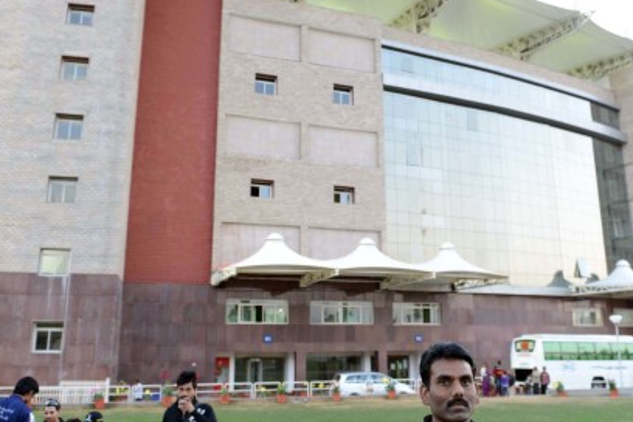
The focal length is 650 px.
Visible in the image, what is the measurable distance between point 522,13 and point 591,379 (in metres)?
30.7

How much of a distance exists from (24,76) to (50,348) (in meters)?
14.1

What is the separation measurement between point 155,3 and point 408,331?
25.5m

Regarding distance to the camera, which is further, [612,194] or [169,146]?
[612,194]

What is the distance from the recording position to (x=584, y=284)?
5007 cm

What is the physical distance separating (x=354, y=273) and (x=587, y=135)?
3031cm

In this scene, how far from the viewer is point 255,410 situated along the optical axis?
26089 mm

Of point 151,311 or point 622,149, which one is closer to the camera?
point 151,311

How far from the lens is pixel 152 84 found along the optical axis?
38695 millimetres

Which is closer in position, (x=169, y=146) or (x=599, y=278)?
(x=169, y=146)

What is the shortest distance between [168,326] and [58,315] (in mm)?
5846

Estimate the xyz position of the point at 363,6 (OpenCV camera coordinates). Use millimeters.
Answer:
(3935, -16916, 53578)

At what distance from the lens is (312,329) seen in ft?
126

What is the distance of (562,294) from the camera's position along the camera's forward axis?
160 ft

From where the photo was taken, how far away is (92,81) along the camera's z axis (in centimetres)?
3530

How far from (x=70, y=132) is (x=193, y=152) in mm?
6803

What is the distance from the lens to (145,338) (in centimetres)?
3498

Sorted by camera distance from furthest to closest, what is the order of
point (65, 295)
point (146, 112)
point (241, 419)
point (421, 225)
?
point (421, 225)
point (146, 112)
point (65, 295)
point (241, 419)

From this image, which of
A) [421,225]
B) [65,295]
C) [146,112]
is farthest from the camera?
[421,225]

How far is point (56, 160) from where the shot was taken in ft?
112

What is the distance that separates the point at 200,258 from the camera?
122 ft

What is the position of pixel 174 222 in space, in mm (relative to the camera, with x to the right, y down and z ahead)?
(-8031, 648, 37455)

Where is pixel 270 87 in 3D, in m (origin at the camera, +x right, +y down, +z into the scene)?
(-2.89, -7.84, 41.44)
